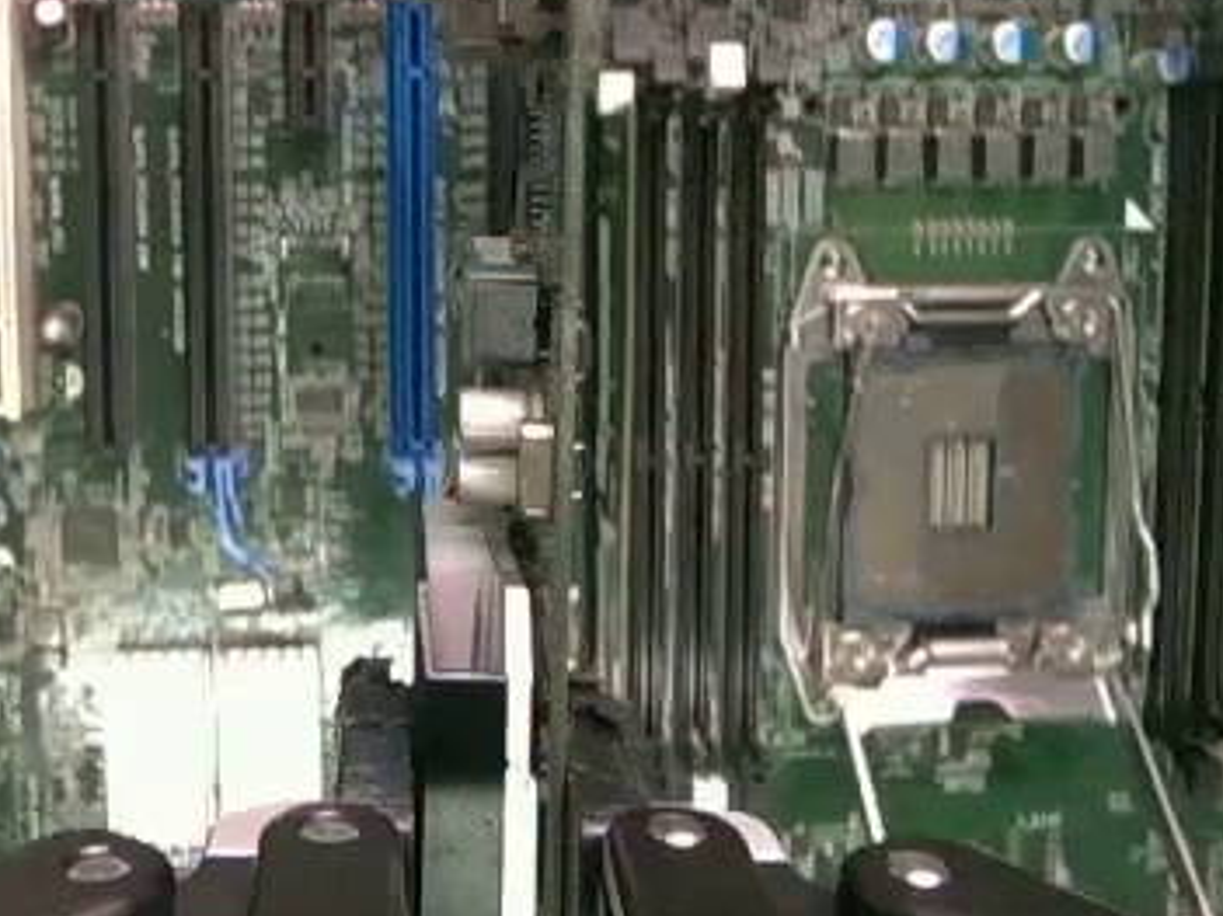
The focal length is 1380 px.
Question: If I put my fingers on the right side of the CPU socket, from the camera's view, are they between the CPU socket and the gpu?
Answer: No

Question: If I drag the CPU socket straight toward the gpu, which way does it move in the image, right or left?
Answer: Left

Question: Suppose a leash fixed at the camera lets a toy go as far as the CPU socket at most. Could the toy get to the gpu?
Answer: Yes

